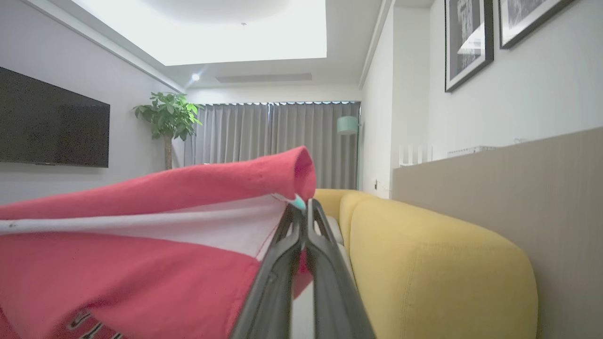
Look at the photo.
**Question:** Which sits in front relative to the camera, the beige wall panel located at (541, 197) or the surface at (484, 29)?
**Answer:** the beige wall panel located at (541, 197)

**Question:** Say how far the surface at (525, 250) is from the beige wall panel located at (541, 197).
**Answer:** 0.4 ft

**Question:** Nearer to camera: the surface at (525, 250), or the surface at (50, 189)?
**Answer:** the surface at (525, 250)

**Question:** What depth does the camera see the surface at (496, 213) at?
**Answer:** 2.1 ft

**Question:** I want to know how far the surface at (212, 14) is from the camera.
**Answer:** 7.2 ft

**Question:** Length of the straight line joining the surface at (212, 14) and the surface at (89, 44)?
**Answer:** 4.8 ft

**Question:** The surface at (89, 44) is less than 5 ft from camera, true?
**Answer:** no

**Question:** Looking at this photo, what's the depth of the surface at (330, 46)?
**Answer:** 9.1 ft

